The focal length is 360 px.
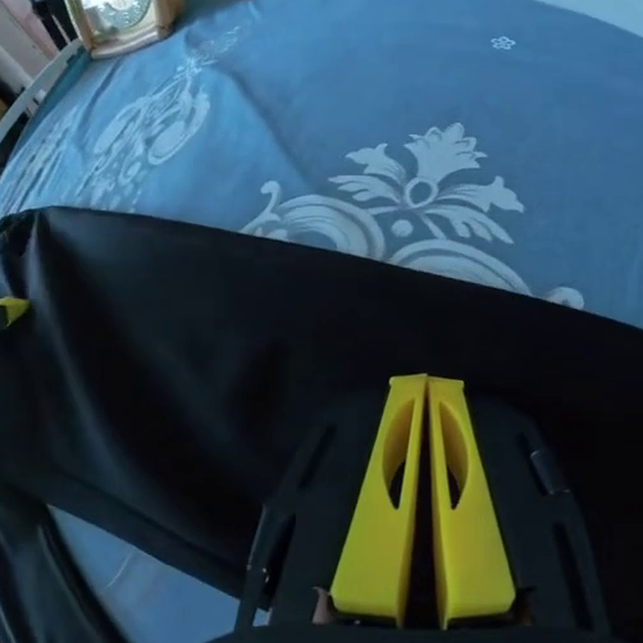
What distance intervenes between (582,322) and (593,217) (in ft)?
0.252

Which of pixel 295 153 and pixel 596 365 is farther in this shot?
pixel 295 153

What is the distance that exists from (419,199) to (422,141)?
0.174 ft

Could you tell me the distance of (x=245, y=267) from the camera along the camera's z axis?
241 mm

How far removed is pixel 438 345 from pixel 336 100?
23.1cm

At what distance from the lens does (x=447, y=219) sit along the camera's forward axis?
20.9cm

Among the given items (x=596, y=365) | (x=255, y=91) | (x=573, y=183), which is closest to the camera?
(x=596, y=365)

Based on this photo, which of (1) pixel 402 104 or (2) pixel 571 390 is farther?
(1) pixel 402 104

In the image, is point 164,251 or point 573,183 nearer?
point 573,183

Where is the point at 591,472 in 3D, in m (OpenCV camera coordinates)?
(0.129, 0.070, 0.129)

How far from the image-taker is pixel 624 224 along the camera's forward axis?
16.8 cm

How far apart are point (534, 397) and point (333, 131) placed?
24.0cm

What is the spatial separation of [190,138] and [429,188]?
25.4cm

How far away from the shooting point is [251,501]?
7.51 inches

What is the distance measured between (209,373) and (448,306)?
5.92 inches

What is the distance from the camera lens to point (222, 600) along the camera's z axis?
0.181 m

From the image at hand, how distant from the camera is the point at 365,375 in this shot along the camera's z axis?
18.9 centimetres

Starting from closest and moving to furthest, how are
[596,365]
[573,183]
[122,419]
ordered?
[596,365] → [573,183] → [122,419]

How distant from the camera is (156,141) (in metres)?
0.369

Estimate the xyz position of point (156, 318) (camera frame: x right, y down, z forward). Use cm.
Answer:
(-12.2, -0.6, 26.1)

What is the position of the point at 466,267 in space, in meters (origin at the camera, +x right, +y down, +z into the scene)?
(0.081, -0.033, 0.195)

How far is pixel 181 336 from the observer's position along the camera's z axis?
0.246 metres

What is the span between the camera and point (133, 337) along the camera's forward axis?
26.6cm
